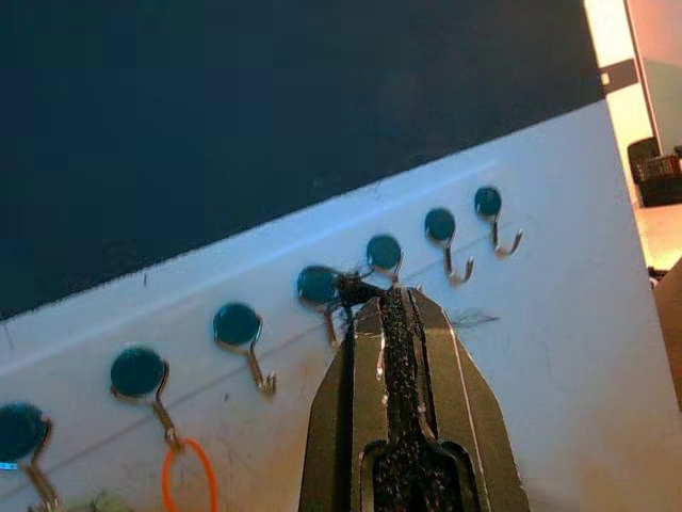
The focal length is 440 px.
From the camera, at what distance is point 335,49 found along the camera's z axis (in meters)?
0.21

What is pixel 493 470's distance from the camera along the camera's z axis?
63 mm

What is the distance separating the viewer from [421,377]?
0.08 m

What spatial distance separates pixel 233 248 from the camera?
18.1 cm

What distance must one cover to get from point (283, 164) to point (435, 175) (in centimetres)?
8.6

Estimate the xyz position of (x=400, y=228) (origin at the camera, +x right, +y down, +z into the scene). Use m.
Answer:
(0.028, -0.013, 0.221)

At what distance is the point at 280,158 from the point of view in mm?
193

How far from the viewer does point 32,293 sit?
147 mm

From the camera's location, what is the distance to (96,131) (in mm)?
159

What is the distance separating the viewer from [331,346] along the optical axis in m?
0.20

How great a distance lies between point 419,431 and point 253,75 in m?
0.17

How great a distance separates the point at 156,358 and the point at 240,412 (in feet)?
0.13

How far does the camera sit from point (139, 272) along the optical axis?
164mm

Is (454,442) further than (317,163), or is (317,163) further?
(317,163)

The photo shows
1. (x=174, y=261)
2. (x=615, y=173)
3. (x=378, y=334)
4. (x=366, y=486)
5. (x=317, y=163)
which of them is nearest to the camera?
(x=366, y=486)

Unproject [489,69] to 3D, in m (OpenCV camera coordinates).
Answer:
(0.086, -0.110, 0.257)

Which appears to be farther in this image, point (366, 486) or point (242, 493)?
point (242, 493)

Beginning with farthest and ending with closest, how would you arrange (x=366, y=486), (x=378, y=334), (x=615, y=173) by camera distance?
(x=615, y=173) > (x=378, y=334) > (x=366, y=486)

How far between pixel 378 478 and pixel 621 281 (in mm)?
327

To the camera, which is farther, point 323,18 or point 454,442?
point 323,18

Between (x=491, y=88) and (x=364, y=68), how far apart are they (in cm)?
8.8

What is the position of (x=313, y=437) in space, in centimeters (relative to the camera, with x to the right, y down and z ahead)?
(-0.5, 3.0, 7.1)

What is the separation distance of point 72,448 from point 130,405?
0.02 meters
